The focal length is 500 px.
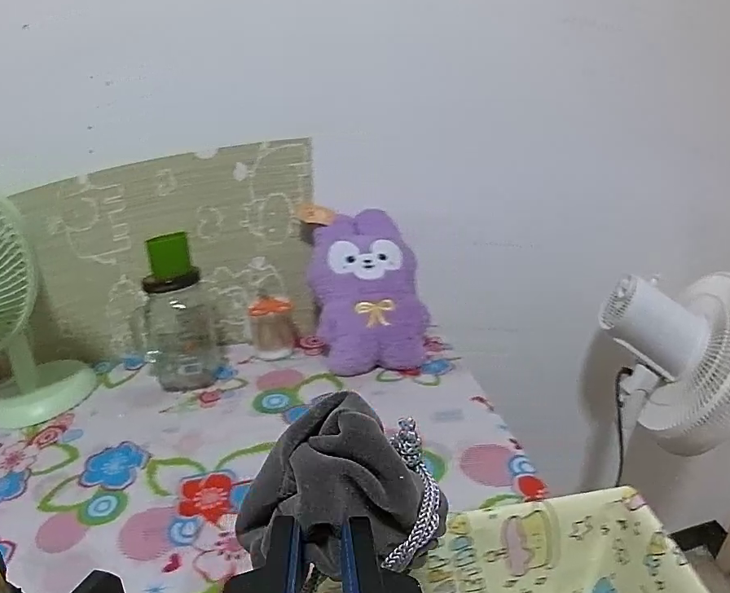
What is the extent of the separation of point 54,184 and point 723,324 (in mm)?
970

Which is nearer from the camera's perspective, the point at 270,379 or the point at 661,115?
the point at 270,379

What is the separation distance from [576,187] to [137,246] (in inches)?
26.02

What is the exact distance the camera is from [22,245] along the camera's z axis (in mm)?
454

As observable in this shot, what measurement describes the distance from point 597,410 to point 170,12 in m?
0.957

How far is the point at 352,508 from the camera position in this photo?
113 mm

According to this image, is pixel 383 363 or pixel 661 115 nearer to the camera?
pixel 383 363

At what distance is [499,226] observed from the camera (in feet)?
2.409

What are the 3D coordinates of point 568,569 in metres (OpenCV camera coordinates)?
(0.120, 0.147, 0.237)

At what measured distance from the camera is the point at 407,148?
0.686 m

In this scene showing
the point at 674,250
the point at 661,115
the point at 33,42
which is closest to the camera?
the point at 33,42

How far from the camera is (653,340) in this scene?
0.623m

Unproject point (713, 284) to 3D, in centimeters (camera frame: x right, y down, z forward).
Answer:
(53.7, -5.0, 64.4)

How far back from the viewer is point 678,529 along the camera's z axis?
1.019 m

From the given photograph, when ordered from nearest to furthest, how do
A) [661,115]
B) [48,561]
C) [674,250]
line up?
[48,561] → [661,115] → [674,250]

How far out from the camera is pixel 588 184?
2.403 feet

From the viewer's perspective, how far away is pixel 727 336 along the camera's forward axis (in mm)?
564

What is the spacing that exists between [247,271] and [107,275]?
0.691 ft

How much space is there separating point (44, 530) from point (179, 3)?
661mm

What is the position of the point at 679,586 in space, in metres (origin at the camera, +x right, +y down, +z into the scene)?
(0.151, 0.122, 0.170)

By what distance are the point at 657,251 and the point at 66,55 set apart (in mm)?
975

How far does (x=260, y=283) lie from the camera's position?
2.333 feet
